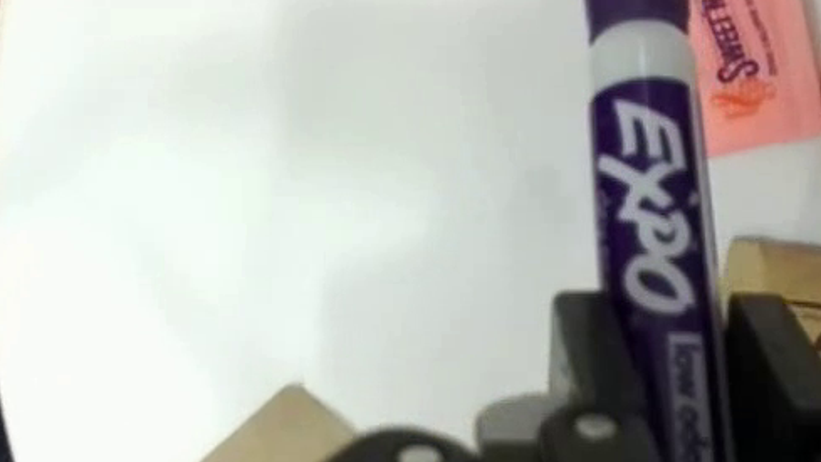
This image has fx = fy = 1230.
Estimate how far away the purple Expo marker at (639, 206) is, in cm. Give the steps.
Physical span ≈ 1.5 cm
Edge pixels: (594, 210), (708, 201)
Span in the image = √((708 − 594)² + (210 − 201)²) = 114 px
Depth = focal length × physical span / span in the image = 1230 × 1.5 / 114 = 16.2 cm
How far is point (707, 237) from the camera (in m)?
0.165
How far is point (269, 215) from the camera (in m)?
0.321
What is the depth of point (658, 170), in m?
0.166
